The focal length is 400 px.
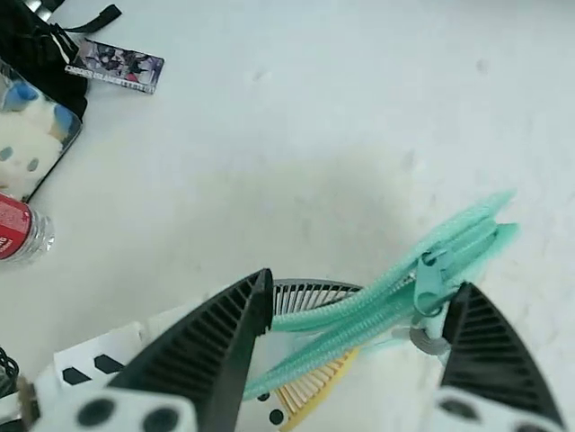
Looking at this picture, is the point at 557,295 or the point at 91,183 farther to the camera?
the point at 91,183

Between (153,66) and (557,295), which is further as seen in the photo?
(153,66)

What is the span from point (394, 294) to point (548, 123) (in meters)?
0.28

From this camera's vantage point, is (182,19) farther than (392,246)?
Yes

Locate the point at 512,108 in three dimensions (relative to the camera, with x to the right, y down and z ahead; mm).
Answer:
(190, -95, 357)

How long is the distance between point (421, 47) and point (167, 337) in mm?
389

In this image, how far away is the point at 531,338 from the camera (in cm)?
30.3

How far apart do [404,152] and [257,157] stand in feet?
0.46

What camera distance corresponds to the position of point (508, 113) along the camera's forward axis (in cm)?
35.6

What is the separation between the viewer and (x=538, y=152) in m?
0.34

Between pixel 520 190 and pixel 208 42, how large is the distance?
360 millimetres

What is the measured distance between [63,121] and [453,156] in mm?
405

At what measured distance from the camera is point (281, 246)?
14.51 inches

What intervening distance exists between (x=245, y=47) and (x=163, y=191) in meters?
0.18

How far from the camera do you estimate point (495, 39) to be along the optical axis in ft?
1.25

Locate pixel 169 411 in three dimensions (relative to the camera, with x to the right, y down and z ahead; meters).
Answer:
(-0.023, 0.036, 0.075)

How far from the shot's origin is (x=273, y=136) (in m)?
0.41

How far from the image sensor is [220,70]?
448mm

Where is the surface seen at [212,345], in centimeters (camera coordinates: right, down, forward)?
(-2.0, 3.1, 9.7)

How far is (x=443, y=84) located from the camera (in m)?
0.38

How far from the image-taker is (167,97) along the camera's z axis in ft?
1.50
